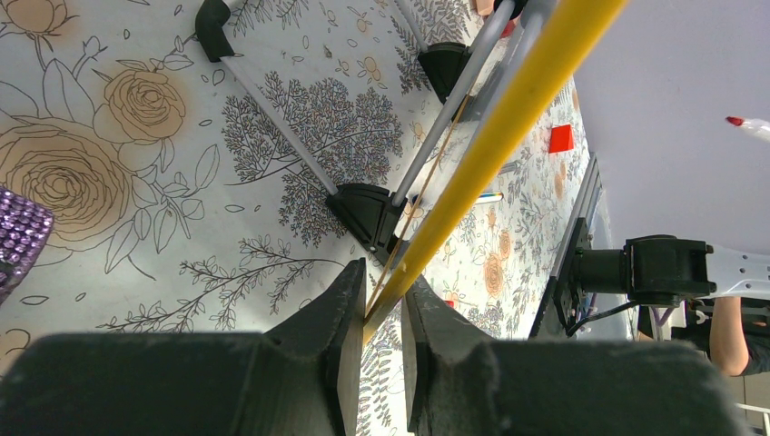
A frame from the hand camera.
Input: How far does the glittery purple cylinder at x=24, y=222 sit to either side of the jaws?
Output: For the glittery purple cylinder at x=24, y=222: 8.5 centimeters left.
